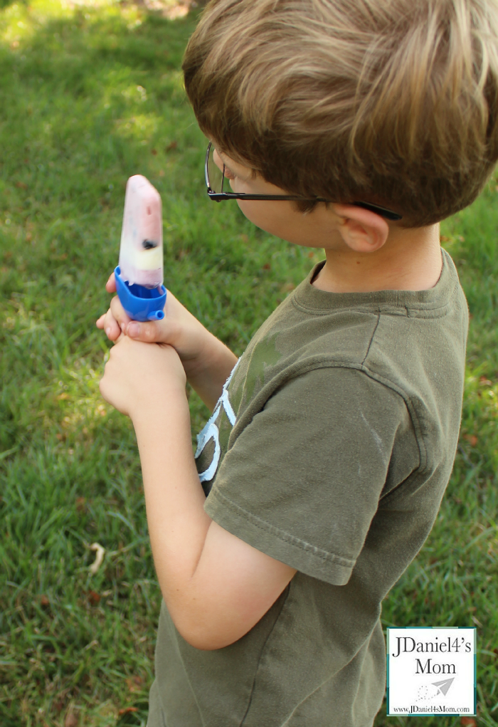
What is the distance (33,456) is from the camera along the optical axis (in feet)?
8.54

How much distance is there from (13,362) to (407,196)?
259 cm

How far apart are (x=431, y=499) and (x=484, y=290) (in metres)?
3.06

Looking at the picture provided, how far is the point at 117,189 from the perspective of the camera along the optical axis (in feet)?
14.3

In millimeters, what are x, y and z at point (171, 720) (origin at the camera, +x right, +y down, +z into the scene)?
(-180, 833, 1371)

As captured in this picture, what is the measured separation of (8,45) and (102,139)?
7.62 feet

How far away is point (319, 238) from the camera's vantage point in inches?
41.6

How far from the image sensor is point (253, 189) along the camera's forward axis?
1.05m

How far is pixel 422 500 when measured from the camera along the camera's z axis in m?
1.02

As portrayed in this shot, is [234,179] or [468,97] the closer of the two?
[468,97]

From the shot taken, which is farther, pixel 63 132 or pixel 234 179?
pixel 63 132

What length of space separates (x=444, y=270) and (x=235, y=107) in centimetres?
49

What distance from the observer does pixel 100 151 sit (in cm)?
461

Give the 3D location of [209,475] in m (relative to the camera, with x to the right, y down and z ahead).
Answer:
(-0.09, 0.24, 1.27)

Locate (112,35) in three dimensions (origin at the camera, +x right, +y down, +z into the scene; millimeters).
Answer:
(-1595, -3831, 6883)

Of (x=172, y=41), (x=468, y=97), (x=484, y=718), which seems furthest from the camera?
(x=172, y=41)

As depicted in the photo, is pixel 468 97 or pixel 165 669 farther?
pixel 165 669

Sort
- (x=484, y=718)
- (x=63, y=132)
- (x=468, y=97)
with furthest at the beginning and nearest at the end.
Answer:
(x=63, y=132) > (x=484, y=718) > (x=468, y=97)

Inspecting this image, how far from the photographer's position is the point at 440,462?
976 millimetres

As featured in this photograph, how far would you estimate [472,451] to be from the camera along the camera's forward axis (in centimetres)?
290

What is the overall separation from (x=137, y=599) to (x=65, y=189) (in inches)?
120

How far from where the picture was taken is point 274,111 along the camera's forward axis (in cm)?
88

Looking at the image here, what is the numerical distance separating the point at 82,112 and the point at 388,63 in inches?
194
